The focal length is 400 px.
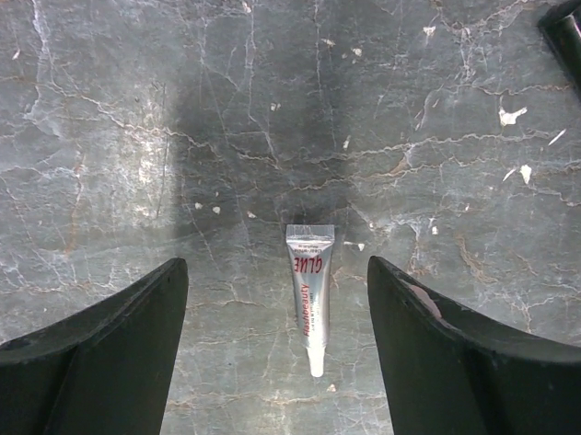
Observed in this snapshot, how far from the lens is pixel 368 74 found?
14.4cm

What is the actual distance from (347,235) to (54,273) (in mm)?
120

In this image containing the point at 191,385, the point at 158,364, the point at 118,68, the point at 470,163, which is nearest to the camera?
the point at 158,364

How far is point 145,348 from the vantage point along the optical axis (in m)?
0.10

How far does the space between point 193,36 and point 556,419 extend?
138mm

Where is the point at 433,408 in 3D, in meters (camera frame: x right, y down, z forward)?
(0.031, 0.042, 0.086)

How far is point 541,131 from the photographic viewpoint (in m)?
0.16

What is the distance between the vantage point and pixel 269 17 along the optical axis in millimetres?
134

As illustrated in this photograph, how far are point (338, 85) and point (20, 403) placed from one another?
12.9 cm

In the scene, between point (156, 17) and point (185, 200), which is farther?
point (185, 200)

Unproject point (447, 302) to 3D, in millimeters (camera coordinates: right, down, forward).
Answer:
(39, 21, 101)

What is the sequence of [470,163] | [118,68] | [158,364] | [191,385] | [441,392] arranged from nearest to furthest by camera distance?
[441,392] → [158,364] → [118,68] → [470,163] → [191,385]

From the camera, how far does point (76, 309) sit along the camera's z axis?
164 mm

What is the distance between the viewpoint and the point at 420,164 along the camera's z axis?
15.7 cm

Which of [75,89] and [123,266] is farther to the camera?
[123,266]

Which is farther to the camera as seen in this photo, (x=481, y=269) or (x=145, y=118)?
(x=481, y=269)

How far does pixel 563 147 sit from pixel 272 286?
130 mm

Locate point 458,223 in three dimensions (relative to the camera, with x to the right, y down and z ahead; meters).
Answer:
(0.070, 0.003, 0.167)

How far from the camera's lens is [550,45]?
0.471 ft

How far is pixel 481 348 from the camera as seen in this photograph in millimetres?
70

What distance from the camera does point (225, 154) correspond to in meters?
0.15

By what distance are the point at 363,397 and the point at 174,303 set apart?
0.12 metres

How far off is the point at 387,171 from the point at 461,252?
0.05 m
